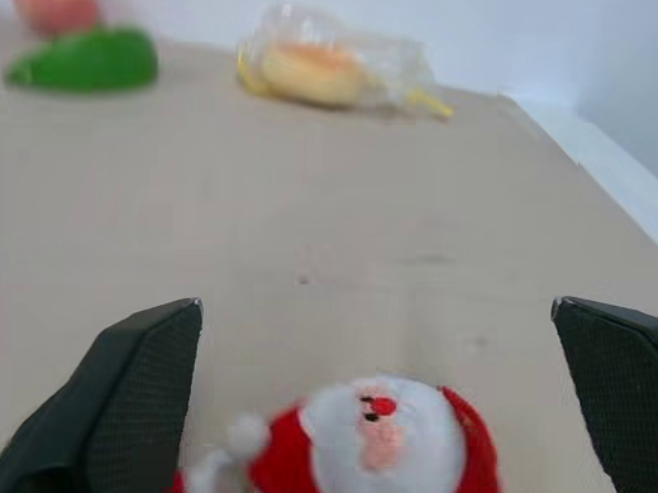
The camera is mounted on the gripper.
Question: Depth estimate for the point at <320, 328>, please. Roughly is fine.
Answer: 22 cm

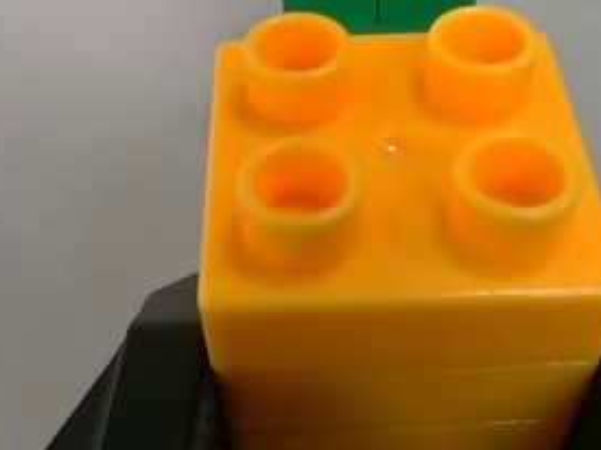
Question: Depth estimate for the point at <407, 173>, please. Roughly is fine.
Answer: 7 cm

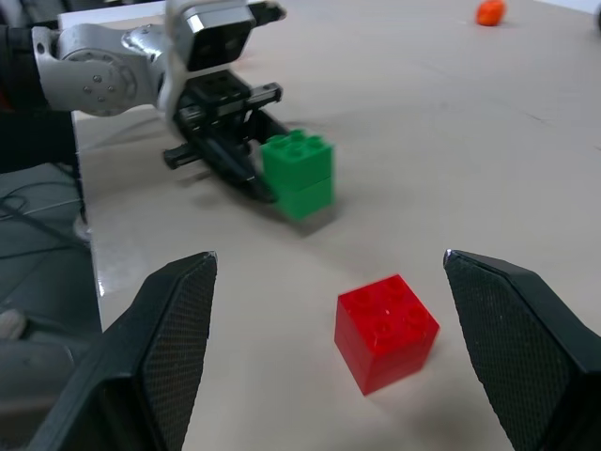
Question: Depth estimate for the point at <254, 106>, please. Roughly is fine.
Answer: 27 cm

